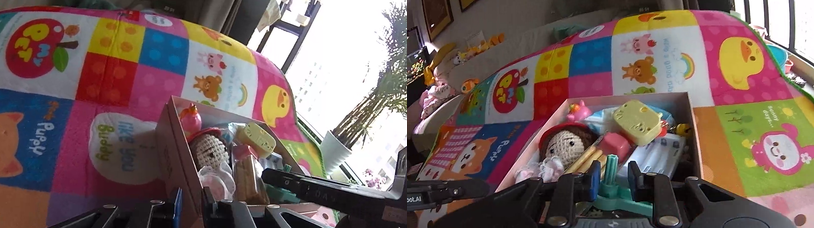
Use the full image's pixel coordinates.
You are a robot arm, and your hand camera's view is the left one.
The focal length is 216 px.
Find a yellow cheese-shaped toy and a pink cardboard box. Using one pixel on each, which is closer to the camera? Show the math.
Yellow cheese-shaped toy: at (258, 136), depth: about 30.7 cm
Pink cardboard box: at (178, 163), depth: about 23.3 cm
Depths: 23.3 < 30.7
Answer: pink cardboard box
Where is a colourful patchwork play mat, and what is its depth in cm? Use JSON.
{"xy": [46, 122], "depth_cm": 25.3}
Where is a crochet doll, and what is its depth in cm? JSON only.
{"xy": [211, 149], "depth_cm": 25.1}
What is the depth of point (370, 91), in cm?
130.4
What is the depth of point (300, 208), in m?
0.23
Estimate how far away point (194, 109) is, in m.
0.29
